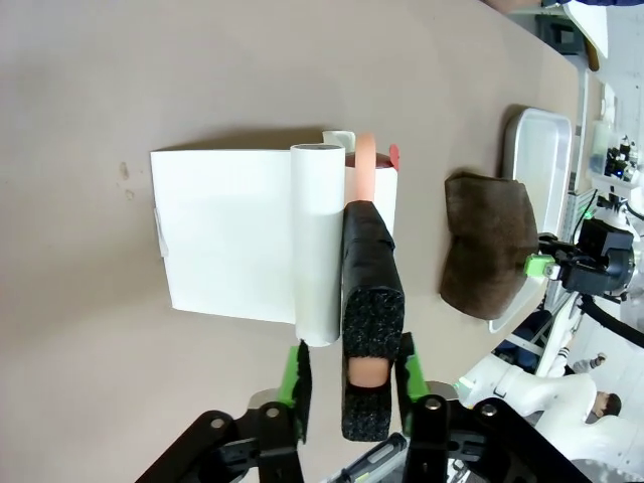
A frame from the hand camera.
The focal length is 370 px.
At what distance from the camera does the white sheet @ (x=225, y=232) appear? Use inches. 7.8 inches.
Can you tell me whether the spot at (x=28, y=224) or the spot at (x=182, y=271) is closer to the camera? The spot at (x=28, y=224).
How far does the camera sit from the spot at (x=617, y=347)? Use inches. 102.7 inches.
